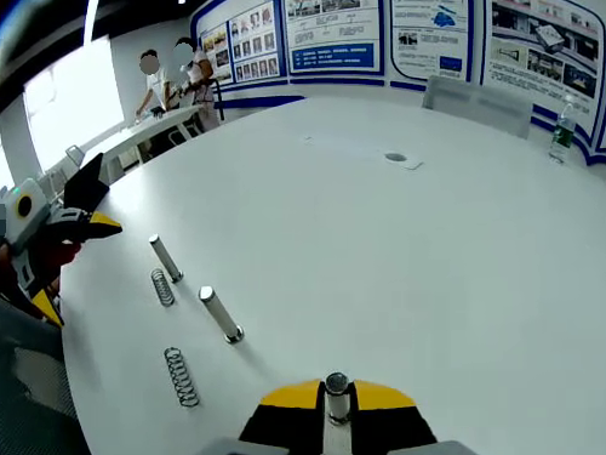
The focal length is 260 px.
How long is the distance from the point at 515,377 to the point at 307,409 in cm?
17.2

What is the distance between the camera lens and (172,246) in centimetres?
30.5

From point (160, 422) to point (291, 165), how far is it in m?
0.413

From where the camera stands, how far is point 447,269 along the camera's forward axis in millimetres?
214

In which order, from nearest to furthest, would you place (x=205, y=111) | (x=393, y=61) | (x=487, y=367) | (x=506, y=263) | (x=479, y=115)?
(x=487, y=367) < (x=506, y=263) < (x=479, y=115) < (x=393, y=61) < (x=205, y=111)

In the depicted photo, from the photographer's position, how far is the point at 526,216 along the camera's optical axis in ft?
0.873

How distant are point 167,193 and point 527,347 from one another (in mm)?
574

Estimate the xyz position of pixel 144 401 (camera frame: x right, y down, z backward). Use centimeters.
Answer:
(-14.0, 13.5, -14.6)

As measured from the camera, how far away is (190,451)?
11.4 cm

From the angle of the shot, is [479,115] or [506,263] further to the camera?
[479,115]

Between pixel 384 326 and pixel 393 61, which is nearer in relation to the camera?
pixel 384 326

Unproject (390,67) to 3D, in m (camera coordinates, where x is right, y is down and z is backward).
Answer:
(0.696, -1.432, -1.825)

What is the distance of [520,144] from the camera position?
54.0 cm

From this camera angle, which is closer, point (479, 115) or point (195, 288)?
point (195, 288)

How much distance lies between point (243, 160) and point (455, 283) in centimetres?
44.5

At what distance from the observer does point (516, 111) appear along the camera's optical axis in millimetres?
592

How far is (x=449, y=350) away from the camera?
152 mm

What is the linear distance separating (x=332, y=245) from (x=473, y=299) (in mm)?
149

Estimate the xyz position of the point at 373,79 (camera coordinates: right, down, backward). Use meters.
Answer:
(0.590, -1.385, -2.008)

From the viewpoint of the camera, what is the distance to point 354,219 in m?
0.296

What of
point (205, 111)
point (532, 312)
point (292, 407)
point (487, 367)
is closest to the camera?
point (292, 407)

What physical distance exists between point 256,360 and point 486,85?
215.6 cm

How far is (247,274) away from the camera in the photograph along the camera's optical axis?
24.6cm
